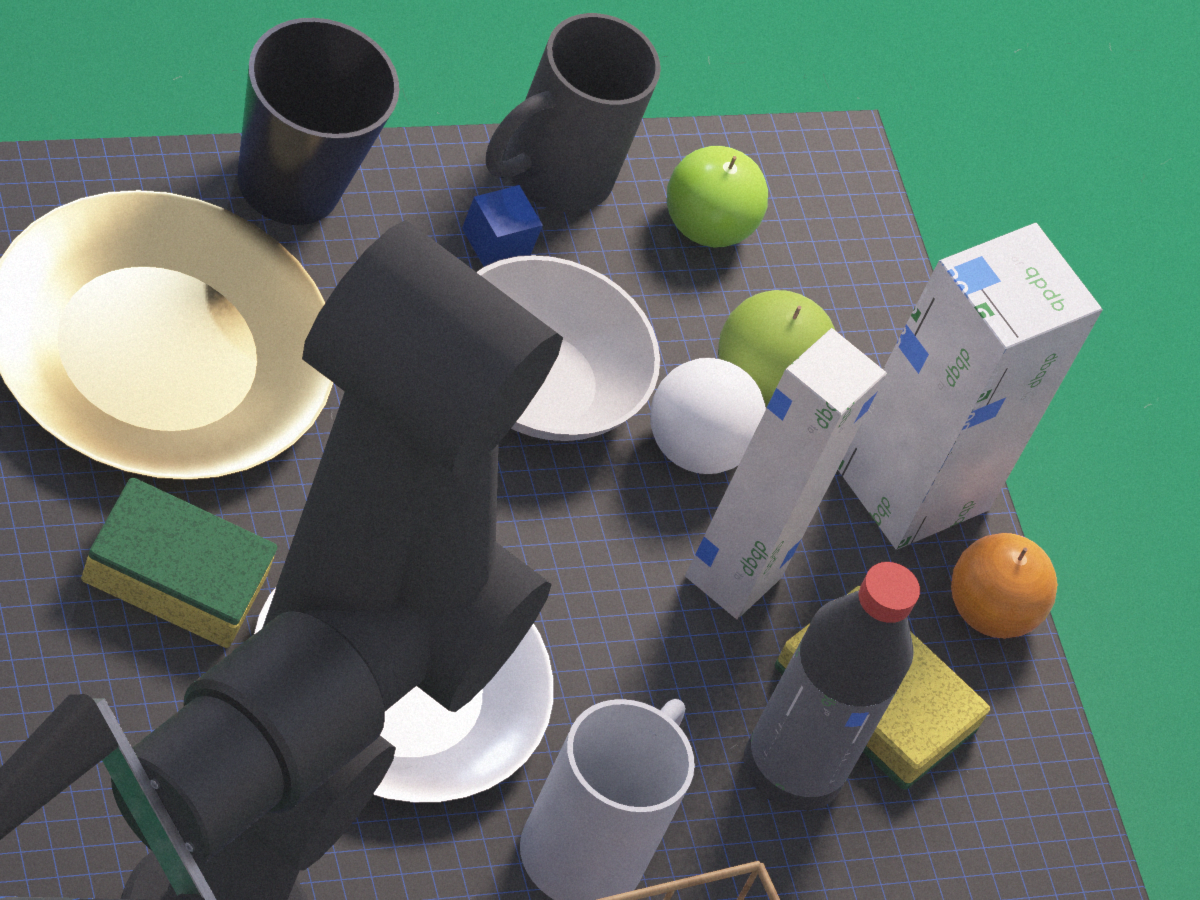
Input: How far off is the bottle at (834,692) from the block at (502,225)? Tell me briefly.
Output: It's about 0.40 meters.
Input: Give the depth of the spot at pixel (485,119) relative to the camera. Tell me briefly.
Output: I'd say 3.86 meters.
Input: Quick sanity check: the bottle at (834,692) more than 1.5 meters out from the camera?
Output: Yes
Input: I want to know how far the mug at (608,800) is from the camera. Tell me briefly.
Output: Around 2.60 meters.
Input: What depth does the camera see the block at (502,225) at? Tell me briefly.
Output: It's about 2.90 meters away.
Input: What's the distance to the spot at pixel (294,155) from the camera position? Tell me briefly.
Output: Depth: 2.84 meters.
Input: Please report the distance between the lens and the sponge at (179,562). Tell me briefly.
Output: Close to 2.71 meters.
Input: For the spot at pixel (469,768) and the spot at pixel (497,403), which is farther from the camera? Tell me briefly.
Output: Probably the spot at pixel (469,768).
